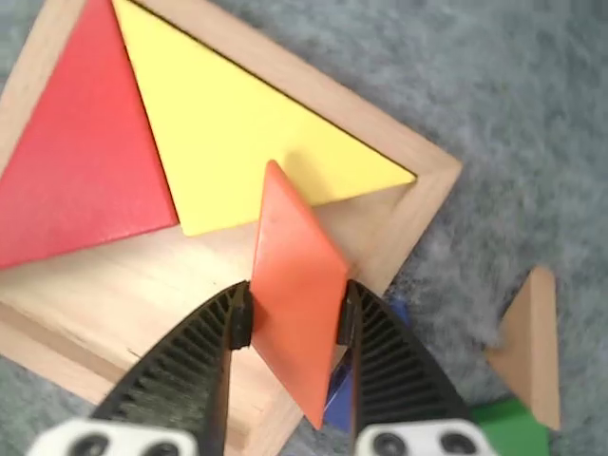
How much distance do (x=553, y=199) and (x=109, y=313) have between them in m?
0.145

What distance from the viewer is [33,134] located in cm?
12.5

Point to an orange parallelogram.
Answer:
(296, 332)

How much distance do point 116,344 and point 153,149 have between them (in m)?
0.065

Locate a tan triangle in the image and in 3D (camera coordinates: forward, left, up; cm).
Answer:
(527, 343), at (12.8, -6.4, -3.4)

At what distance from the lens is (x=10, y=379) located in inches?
5.73

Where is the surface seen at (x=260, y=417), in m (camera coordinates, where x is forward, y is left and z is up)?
(0.142, 0.018, -0.063)

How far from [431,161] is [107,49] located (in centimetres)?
9.8

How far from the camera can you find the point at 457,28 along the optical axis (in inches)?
4.99

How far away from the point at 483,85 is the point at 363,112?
1.47 inches

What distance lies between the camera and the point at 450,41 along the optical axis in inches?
5.02

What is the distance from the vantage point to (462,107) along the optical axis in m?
0.130

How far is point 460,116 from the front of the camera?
13.1 cm

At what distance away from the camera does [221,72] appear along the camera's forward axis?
12.4 centimetres

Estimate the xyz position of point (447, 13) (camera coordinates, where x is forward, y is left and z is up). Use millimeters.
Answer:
(126, -39, 63)

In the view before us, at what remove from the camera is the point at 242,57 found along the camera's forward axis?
0.125 m
